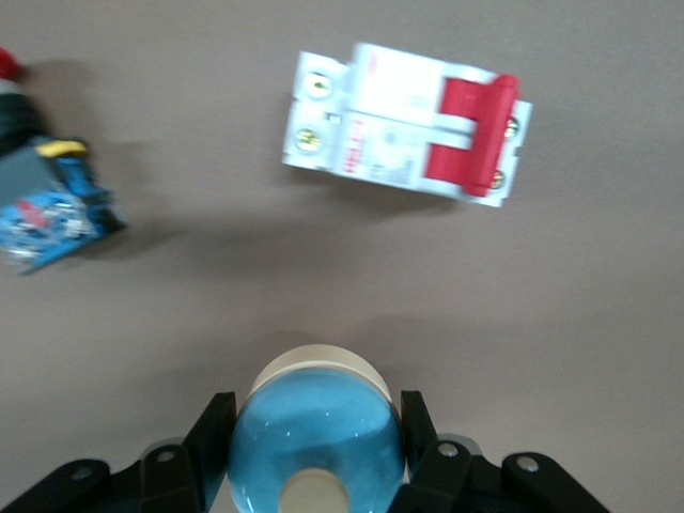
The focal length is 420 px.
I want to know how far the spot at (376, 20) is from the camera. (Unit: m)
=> 0.165 metres
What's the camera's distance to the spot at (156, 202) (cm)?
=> 17.7 centimetres
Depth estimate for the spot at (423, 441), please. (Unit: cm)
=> 11.9 centimetres
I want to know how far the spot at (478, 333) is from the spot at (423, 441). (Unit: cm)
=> 8.9 centimetres
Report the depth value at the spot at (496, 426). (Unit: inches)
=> 8.2 inches
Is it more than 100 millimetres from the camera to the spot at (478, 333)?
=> yep
